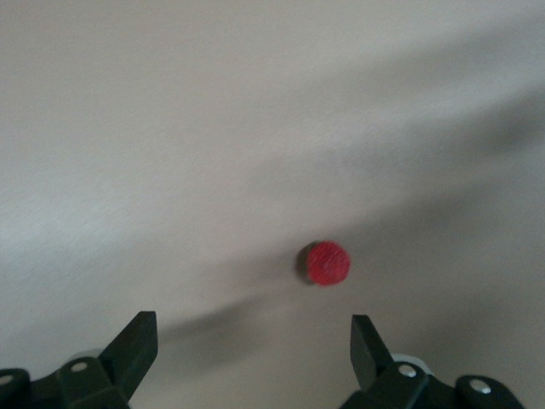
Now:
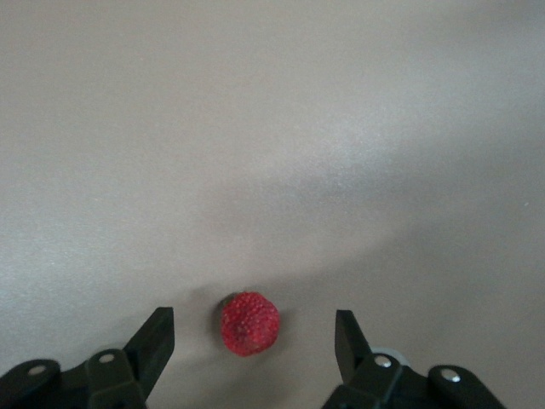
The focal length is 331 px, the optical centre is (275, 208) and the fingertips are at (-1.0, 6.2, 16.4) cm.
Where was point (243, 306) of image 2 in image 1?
[327, 250]
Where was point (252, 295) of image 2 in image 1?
[331, 243]
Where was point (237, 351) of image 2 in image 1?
[320, 282]
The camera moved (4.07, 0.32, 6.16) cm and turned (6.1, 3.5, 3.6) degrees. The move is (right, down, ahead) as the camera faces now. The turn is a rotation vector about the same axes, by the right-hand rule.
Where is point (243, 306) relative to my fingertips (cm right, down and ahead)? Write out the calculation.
In image 1: (327, 250)
Lens distortion: small
With the camera's turn undone = (327, 250) rotated by (-6.1, -3.5, -3.6) degrees = (311, 283)
Disparity in x = 311 - 243 = 68 px
Pixels from centre = 311 - 275 = 36 px
Depth = (focal length × move right - pixels from centre × move ahead) / disparity = (331 × 4.07 - 36 × 6.16) / 68 = (1347.17 - 221.76) / 68 = 1125.41 / 68 = 16.6 cm
Right of the camera = (x - centre x) × depth / focal length = (243 - 275) × 16.6 / 331 = -1.6 cm
Down from the camera = (y - centre y) × depth / focal length = (306 - 208) × 16.6 / 331 = 4.9 cm
From the fingertips = (right, down, depth) - fingertips = (-1.6, 4.9, 16.6) - (-1.0, 6.2, 16.4) = (-0.6, -1.3, 0.2) cm
Would the fingertips close on that exact spot? maybe
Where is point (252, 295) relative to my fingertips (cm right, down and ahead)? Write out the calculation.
In image 1: (331, 243)
Lens distortion: small
With the camera's turn undone = (331, 243) rotated by (-6.1, -3.5, -3.6) degrees = (314, 276)
Disparity in x = 314 - 252 = 62 px
Pixels from centre = 314 - 275 = 39 px
Depth = (focal length × move right - pixels from centre × move ahead) / disparity = (331 × 4.07 - 39 × 6.16) / 62 = (1347.17 - 240.24) / 62 = 1106.93 / 62 = 17.9 cm
Right of the camera = (x - centre x) × depth / focal length = (252 - 275) × 17.9 / 331 = -1.2 cm
Down from the camera = (y - centre y) × depth / focal length = (295 - 208) × 17.9 / 331 = 4.7 cm
From the fingertips = (right, down, depth) - fingertips = (-1.2, 4.7, 17.9) - (-1.0, 6.2, 16.4) = (-0.2, -1.5, 1.5) cm
Would the fingertips close on that exact spot? no
